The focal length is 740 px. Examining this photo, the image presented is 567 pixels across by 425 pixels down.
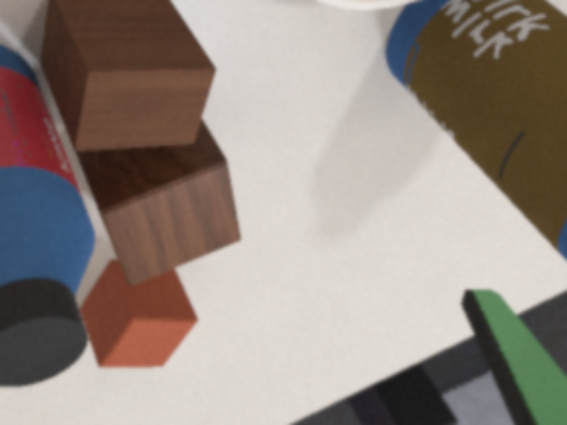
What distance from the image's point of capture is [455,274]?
0.527 m

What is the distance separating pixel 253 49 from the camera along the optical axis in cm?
29.8

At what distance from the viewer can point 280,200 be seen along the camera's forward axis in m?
0.380

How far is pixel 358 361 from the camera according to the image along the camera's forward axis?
562 millimetres

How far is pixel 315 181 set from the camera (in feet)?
1.250

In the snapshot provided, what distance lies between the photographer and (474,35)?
0.296m
